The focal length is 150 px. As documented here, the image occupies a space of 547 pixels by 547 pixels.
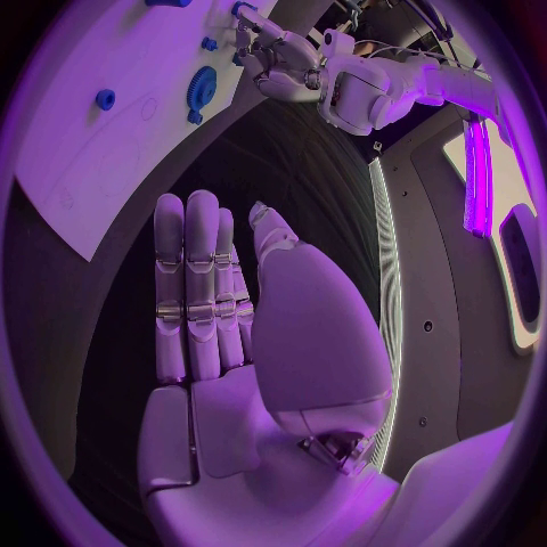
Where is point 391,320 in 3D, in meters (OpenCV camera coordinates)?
(1.079, 0.333, 1.068)

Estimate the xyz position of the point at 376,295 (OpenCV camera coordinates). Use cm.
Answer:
(93.6, 15.4, 113.0)

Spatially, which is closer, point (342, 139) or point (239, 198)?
point (239, 198)

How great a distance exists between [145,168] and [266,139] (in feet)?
2.763

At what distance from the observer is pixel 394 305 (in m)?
1.134

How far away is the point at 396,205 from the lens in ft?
5.137

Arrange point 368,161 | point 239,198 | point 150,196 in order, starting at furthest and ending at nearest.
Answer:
point 368,161
point 239,198
point 150,196

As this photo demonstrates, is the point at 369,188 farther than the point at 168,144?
Yes

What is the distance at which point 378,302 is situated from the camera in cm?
111.7

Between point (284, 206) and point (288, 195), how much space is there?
0.276ft

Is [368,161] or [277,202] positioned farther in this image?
[368,161]

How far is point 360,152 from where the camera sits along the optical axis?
7.773 feet

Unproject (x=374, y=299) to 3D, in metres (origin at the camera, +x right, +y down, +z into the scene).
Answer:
(0.882, 0.171, 1.094)

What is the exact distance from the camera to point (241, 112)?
39.9 centimetres

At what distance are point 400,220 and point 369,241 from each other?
2.342 feet

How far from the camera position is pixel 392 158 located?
1953mm

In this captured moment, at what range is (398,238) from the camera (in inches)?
54.13

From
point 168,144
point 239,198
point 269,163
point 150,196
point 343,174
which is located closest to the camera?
point 168,144

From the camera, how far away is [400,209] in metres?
1.490

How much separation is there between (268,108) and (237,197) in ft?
2.821

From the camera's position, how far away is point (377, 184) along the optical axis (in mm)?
1965

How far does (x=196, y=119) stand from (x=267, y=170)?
0.597 metres

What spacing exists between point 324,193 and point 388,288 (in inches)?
37.22
